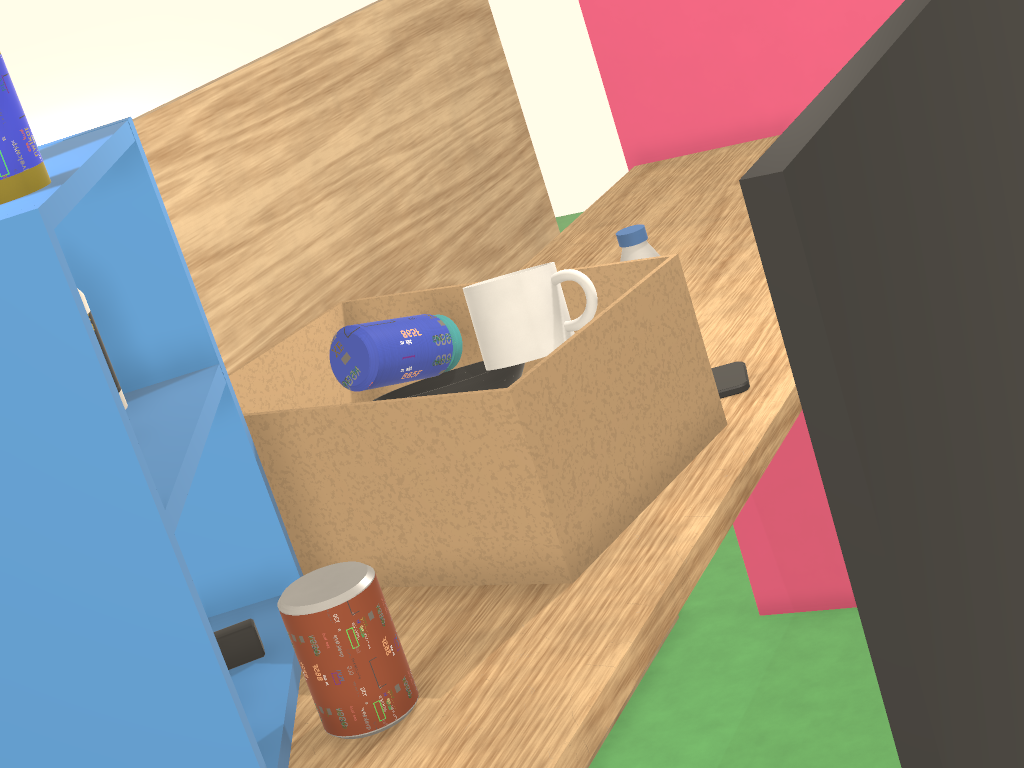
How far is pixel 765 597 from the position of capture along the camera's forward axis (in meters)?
3.122

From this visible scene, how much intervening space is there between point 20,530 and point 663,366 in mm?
634

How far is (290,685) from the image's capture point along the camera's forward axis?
139.9cm

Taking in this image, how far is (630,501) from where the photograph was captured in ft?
5.037

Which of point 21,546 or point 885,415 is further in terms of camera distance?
point 21,546

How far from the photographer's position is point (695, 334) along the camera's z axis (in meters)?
1.648

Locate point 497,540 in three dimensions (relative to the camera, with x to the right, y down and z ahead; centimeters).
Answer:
(-1.2, 12.7, 147.7)

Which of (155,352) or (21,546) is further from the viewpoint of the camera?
(155,352)

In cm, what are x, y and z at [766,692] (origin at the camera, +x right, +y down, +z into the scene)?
(40.4, 48.9, 288.5)

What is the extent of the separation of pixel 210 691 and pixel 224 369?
39.3cm

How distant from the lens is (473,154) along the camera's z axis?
2.784 m

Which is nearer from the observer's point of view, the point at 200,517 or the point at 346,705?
the point at 346,705

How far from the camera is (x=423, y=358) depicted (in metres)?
1.715

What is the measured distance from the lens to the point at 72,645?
3.894ft

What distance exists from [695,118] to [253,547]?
147.0 centimetres

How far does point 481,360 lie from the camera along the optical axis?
1796 mm

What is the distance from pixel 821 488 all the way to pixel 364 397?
131.3 cm
